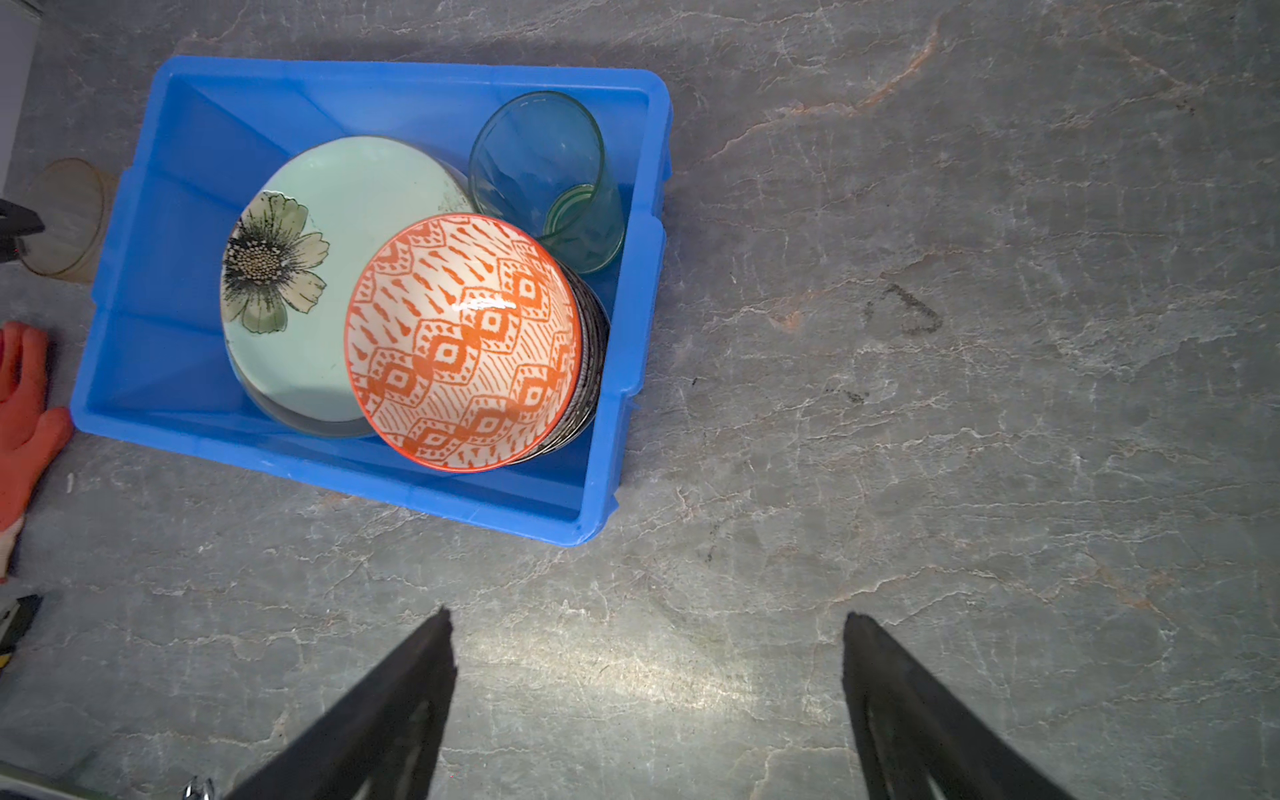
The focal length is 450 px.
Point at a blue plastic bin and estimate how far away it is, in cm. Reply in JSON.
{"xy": [237, 115], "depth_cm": 34.0}
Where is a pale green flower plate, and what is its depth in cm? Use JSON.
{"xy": [357, 187], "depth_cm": 34.2}
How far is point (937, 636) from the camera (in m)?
0.282
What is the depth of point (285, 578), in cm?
36.3
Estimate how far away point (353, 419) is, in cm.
30.6
